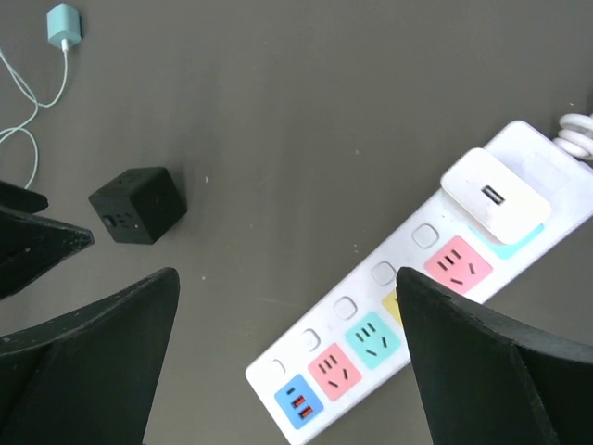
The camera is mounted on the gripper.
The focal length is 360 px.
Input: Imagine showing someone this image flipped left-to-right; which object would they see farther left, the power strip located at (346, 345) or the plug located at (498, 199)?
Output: The plug.
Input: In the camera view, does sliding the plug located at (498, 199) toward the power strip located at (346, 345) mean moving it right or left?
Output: Left.
